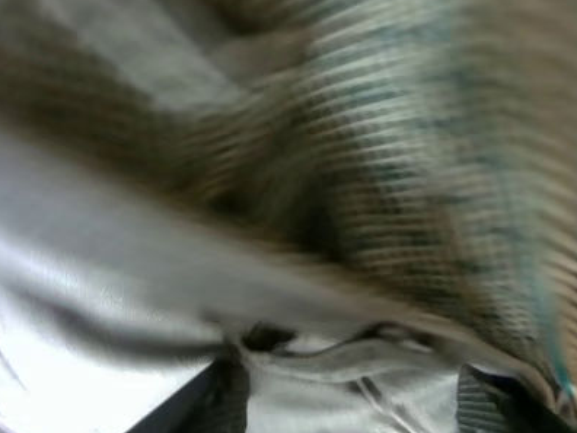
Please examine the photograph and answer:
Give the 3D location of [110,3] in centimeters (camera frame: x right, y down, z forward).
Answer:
(-3.2, -3.8, 8.9)

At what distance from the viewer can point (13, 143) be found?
0.11 m

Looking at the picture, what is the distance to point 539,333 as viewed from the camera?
95 millimetres

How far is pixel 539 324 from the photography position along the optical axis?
9.4 cm

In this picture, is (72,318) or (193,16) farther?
(72,318)

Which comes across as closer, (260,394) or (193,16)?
(193,16)

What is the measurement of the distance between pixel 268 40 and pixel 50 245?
68 millimetres

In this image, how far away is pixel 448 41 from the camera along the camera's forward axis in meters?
0.07

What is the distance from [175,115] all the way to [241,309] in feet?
0.15

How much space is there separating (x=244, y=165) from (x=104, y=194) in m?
0.03

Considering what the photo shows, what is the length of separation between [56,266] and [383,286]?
0.07 m

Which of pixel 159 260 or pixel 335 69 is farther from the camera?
pixel 159 260

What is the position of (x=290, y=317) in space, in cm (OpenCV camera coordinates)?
(0.1, 2.3, 10.9)

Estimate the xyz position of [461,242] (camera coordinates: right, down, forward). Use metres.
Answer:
(0.035, 0.005, 0.092)

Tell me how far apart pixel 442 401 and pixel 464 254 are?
4.0 centimetres

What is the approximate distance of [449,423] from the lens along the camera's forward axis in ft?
0.36

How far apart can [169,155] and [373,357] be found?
0.06 meters

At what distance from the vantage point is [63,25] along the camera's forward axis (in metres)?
0.09

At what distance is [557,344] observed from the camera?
0.10 meters

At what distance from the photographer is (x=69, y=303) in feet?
0.39

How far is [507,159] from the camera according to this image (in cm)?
8.2
